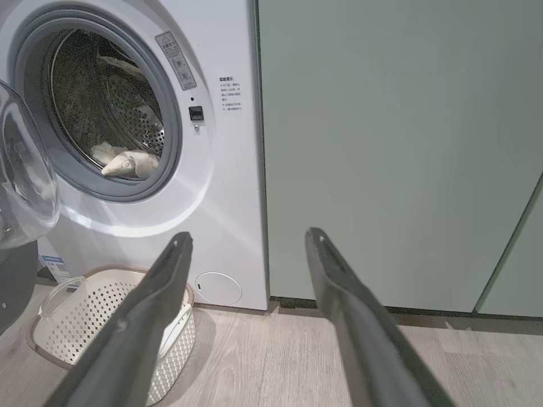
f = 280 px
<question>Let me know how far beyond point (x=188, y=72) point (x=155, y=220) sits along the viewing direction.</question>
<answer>I'd say 0.155 m.</answer>
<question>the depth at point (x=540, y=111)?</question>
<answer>Point (x=540, y=111) sits about 0.373 m away.</answer>
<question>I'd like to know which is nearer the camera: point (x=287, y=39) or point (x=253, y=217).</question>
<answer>Point (x=287, y=39), I think.</answer>
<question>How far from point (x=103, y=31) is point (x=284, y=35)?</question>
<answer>About 0.259 m.</answer>
